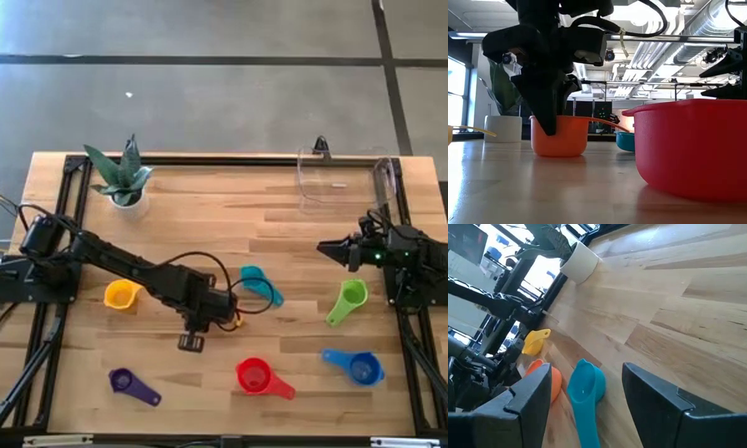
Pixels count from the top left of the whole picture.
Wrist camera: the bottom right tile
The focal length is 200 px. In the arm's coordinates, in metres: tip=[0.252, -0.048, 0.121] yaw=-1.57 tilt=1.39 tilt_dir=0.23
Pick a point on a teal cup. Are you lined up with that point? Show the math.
Teal cup: at (584, 387)
Spot straight below the gripper: (715, 443)
Gap right in the image ≈ -0.118 m
Gap up in the image ≈ 0.116 m
Image right, in the arm's axes = (cos(yaw), sin(yaw)) = (cos(-1.57), sin(-1.57)) = (0.001, -1.000)
Image up, in the arm's axes = (-sin(yaw), cos(yaw)) = (1.000, 0.001)
Move = gap right * image right + gap up * image up = -0.118 * (0.001, -1.000) + 0.116 * (1.000, 0.001) = (0.116, 0.118) m
New position = tip + move = (0.252, -0.048) + (0.116, 0.118) = (0.368, 0.070) m
Length of the move = sqrt(0.116^2 + 0.118^2) = 0.165 m
Lined up (within 0.02 m)? 0.165 >= 0.02, so no
